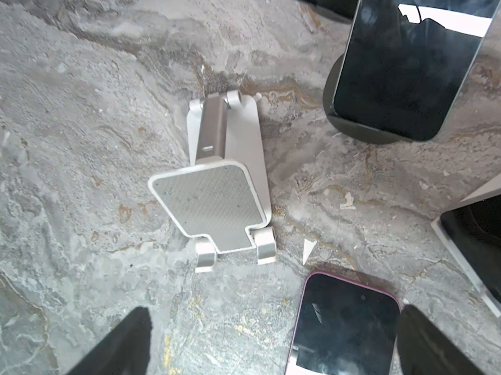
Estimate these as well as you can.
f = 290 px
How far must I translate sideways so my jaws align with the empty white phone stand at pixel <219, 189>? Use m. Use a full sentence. Lining my fingers up with the empty white phone stand at pixel <219, 189> takes a sideways move of 0.033m left.
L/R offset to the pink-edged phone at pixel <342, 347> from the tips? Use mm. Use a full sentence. For the fingers to line up with the pink-edged phone at pixel <342, 347>, the hand should shift 53mm right.
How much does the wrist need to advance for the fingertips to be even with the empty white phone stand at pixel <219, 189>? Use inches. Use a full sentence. The along-axis distance from the fingertips to the empty white phone stand at pixel <219, 189> works out to 4.0in.
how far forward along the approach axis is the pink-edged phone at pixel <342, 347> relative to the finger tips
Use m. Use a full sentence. Counting only the direction the gripper points, the pink-edged phone at pixel <342, 347> is ahead of the jaw tips by 0.070m.
